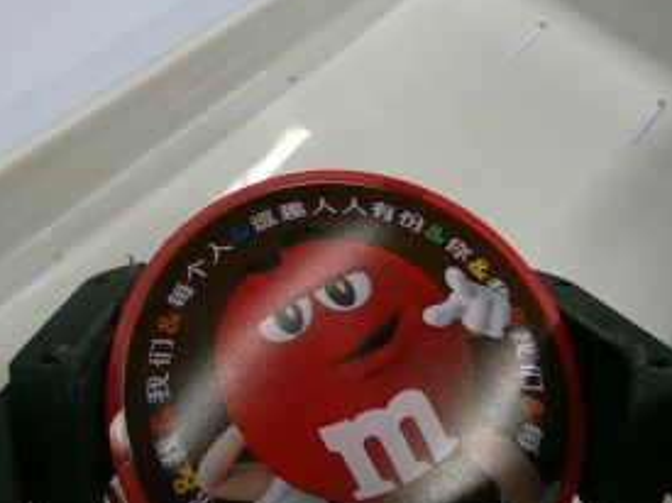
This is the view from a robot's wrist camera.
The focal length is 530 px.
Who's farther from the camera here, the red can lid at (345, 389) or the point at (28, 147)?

The point at (28, 147).

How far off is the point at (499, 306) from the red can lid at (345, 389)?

1.0in.

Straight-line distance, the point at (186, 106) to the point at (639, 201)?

7.2in.

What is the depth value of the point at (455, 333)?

3.0in.

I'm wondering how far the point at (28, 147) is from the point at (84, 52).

3.3in.

